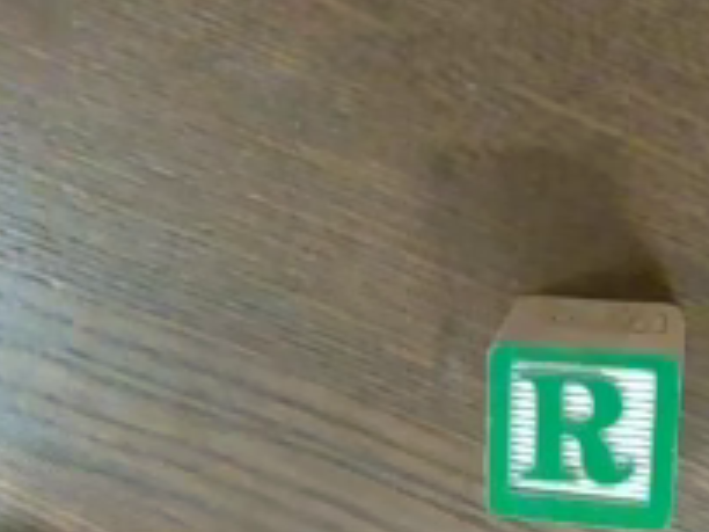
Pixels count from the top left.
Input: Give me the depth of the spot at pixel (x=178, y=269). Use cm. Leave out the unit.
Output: 22.0
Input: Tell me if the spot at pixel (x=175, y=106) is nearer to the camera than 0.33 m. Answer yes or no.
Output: yes
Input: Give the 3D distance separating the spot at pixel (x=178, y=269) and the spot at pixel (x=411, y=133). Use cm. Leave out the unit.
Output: 5.3
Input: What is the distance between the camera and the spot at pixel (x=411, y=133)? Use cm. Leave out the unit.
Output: 20.1
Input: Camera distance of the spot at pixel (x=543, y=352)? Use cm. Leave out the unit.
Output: 17.3
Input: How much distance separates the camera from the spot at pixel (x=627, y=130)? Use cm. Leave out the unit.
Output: 19.0
